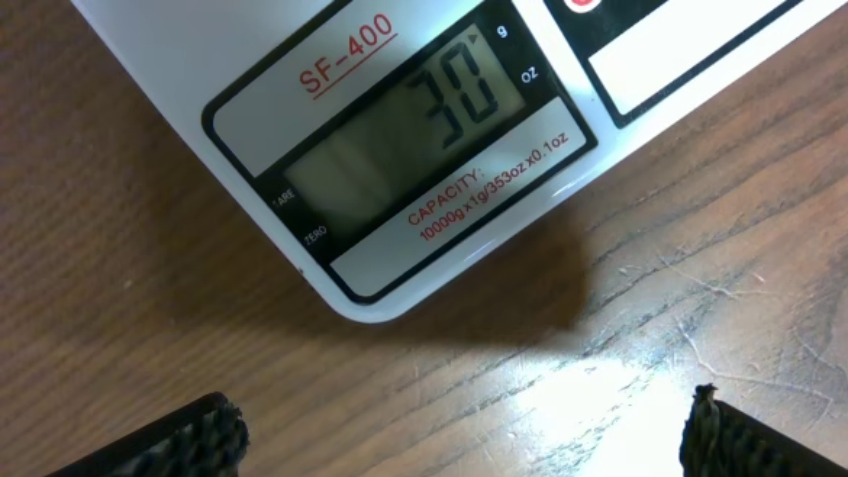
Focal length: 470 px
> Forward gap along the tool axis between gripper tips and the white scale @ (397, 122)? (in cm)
~3.4 cm.
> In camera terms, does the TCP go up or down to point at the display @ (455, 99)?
Up.
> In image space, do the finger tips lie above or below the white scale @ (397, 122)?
Below.
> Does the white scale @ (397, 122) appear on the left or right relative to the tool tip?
Left.
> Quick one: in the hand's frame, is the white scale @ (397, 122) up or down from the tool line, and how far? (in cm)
Up: 5.4 cm.
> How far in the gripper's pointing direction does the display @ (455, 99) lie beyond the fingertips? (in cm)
~3.6 cm.
